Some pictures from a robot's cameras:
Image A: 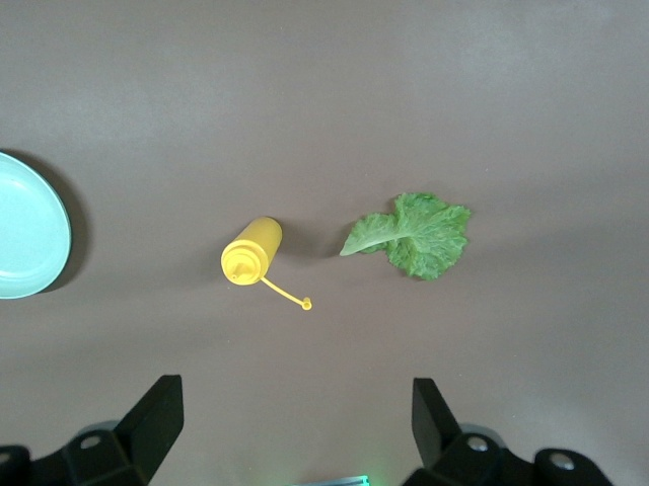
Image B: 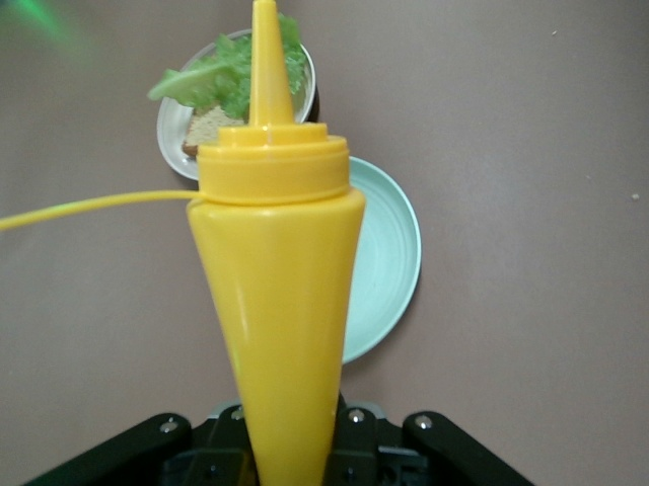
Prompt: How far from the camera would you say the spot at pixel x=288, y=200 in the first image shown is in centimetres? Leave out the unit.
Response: 51.7

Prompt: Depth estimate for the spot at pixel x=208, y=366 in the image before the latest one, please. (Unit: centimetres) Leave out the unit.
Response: 58.0

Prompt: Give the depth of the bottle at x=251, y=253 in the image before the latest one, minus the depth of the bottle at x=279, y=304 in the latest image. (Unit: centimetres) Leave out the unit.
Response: 29.0

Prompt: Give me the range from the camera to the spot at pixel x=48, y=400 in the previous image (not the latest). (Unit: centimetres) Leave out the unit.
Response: 59.2

